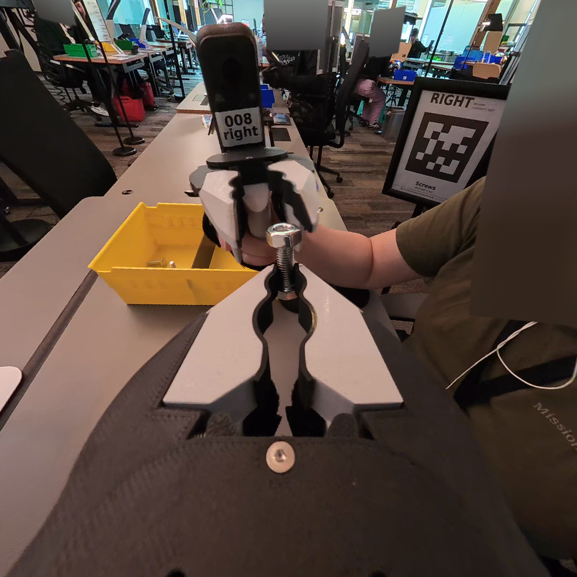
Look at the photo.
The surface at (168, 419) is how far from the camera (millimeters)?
Roughly 61 mm
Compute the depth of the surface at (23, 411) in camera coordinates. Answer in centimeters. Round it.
Roughly 32 cm
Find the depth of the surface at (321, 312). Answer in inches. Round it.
Roughly 4 in
